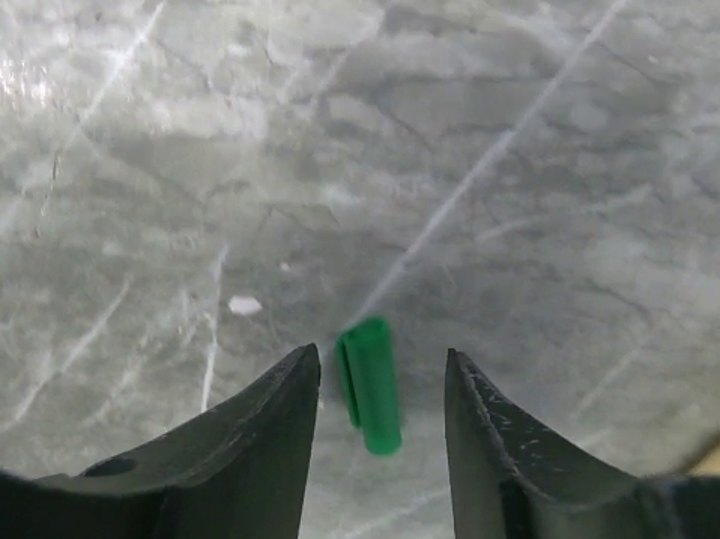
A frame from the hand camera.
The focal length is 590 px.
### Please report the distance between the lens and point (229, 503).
0.074 meters.

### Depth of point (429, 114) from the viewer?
0.138 meters.

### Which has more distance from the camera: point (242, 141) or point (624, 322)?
Point (624, 322).

